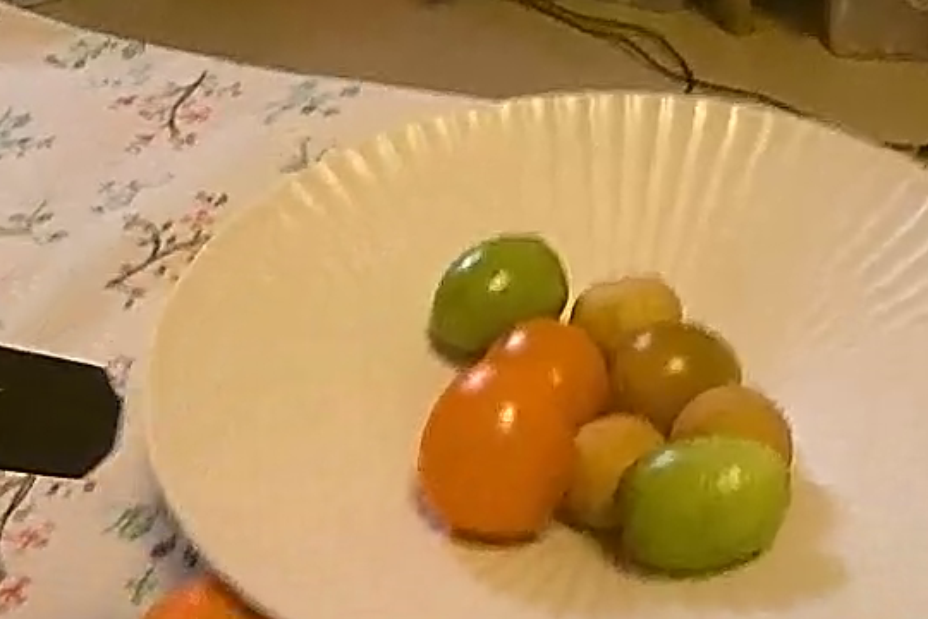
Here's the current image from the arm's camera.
Reply with right or left: which side of the yellowish fruit at pixel (x=750, y=415) is the white ribbed plate at pixel (x=921, y=353) on in the image?
Right

Getting the orange at pixel (x=492, y=437) to the yellowish fruit at pixel (x=750, y=415) means moving it which way on screen, right or left?
Right

In this gripper camera view, is the orange at pixel (x=492, y=437) narrow enough to fit between fingers that open to 20 mm?
No

